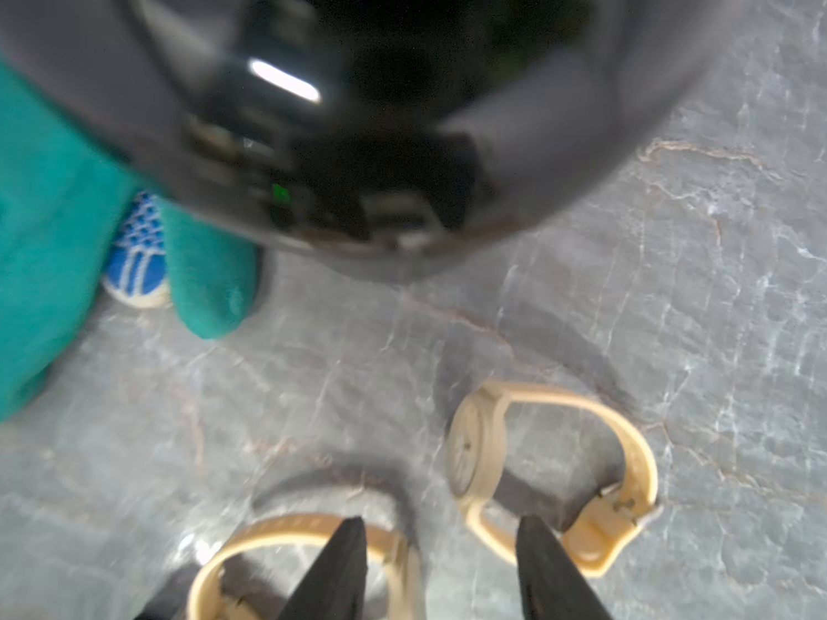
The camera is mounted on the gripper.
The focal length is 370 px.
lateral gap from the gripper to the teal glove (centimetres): left 12.3
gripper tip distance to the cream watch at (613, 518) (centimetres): 7.5
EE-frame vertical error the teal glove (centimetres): up 7.0
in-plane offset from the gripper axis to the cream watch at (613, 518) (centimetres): right 6.3 and down 2.9
